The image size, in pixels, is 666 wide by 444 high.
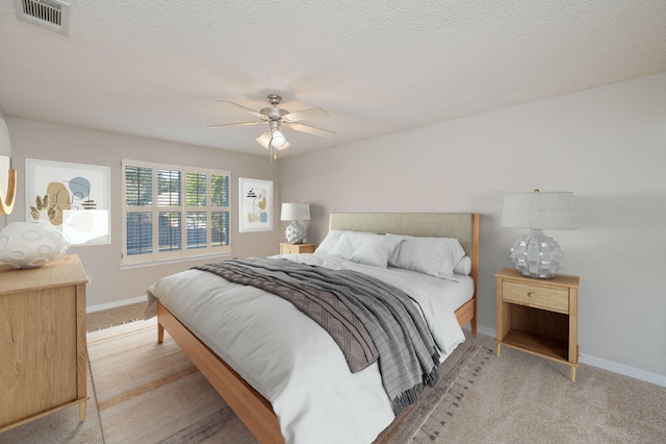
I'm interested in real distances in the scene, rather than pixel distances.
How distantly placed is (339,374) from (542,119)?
286cm

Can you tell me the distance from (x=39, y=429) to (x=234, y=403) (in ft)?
4.12

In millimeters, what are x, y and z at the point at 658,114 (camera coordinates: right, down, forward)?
(2463, -816, 2154)

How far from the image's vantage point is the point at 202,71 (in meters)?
2.10

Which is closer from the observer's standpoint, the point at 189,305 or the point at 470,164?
the point at 189,305

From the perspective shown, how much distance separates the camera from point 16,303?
149 cm

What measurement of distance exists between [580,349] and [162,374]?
353cm

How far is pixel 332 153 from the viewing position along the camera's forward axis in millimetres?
4590

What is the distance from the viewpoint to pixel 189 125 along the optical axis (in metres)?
3.41

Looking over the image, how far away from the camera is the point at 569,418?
1.79m

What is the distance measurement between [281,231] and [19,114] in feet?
12.2

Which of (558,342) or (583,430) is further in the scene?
(558,342)

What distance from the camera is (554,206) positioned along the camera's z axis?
219cm

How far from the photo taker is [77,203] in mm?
3531

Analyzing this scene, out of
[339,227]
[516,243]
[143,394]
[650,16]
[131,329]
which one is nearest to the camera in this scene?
[650,16]

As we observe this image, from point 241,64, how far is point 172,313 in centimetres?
201

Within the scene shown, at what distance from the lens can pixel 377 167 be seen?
13.0 feet

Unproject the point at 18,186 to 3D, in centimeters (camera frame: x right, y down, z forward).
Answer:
(-350, -40, 316)

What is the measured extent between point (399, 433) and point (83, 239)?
13.5ft

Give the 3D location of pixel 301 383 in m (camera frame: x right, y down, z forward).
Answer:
(-0.13, 0.67, 1.19)

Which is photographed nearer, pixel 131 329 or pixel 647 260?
pixel 647 260

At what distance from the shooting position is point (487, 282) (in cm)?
299

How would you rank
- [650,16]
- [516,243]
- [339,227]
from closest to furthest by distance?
[650,16], [516,243], [339,227]
